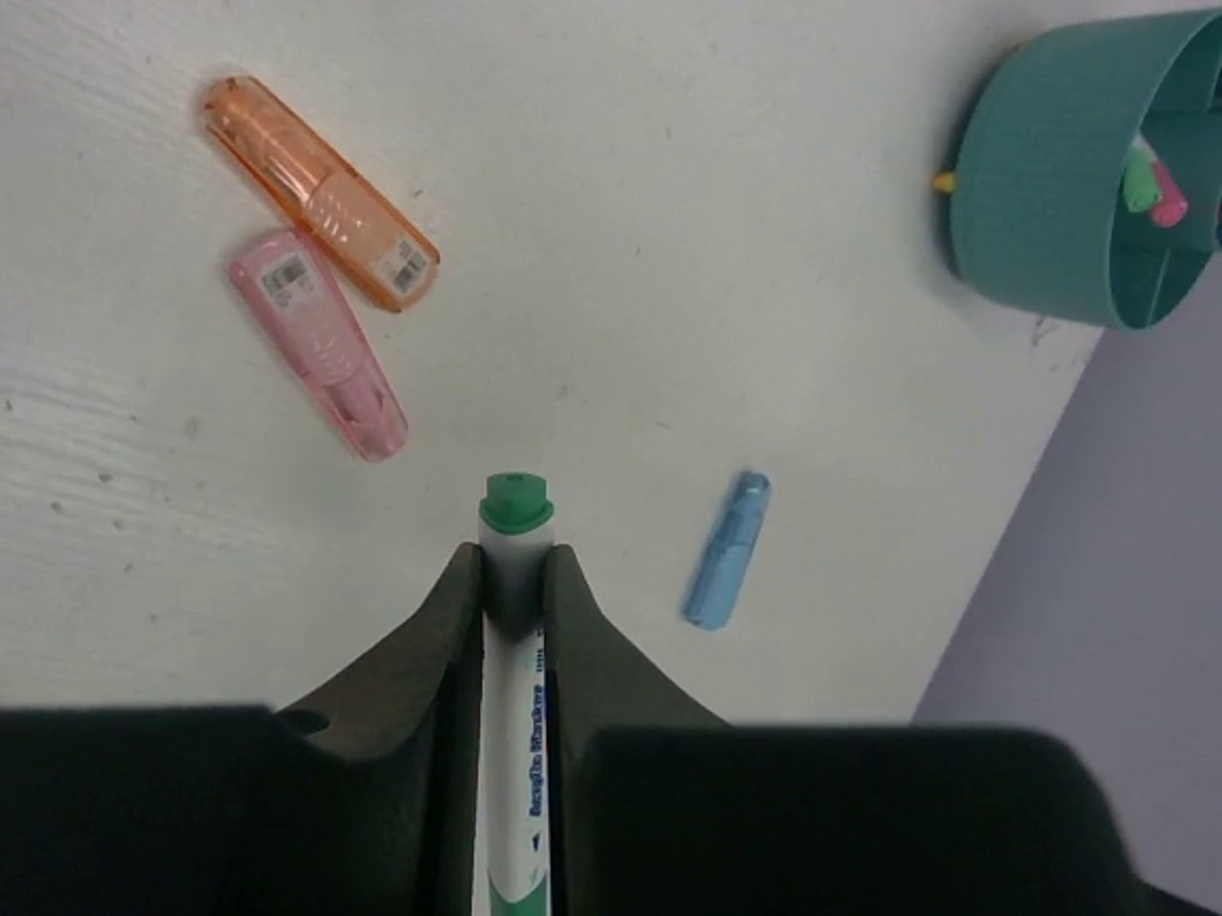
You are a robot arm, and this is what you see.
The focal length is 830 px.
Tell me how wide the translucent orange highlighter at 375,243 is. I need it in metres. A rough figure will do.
0.02 m
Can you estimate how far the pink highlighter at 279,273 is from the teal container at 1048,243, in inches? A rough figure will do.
14 in
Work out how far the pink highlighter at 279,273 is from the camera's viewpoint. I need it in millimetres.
247 mm
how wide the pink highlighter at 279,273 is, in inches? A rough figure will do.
1 in
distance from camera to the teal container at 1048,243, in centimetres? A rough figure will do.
39 cm
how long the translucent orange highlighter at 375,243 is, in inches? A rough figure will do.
3 in
